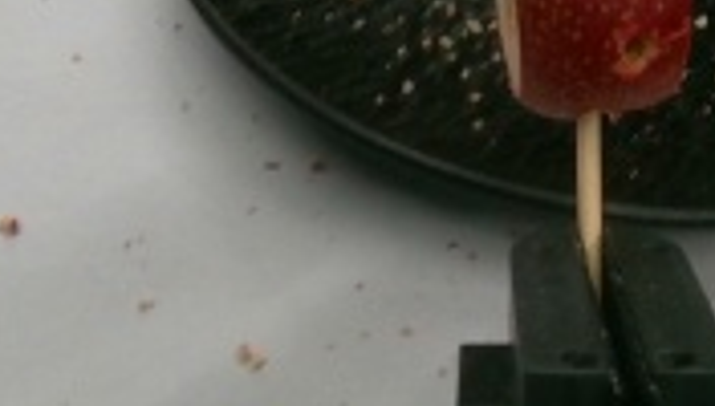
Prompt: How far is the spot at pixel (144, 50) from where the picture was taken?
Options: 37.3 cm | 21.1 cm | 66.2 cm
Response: 21.1 cm

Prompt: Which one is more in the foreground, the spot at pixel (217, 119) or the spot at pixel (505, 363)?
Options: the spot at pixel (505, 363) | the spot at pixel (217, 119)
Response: the spot at pixel (505, 363)

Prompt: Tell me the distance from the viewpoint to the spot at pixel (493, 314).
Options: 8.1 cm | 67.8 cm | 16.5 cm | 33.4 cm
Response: 16.5 cm

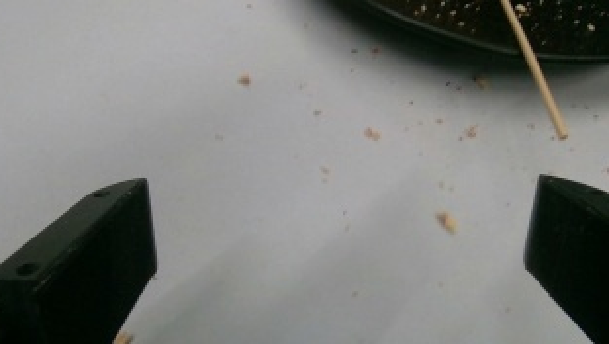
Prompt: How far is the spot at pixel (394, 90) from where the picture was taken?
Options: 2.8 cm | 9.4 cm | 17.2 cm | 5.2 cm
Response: 17.2 cm

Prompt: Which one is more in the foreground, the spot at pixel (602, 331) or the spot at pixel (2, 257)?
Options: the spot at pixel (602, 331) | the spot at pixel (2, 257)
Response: the spot at pixel (602, 331)

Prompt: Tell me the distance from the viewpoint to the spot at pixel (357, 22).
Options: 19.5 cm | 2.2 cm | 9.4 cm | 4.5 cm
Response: 19.5 cm

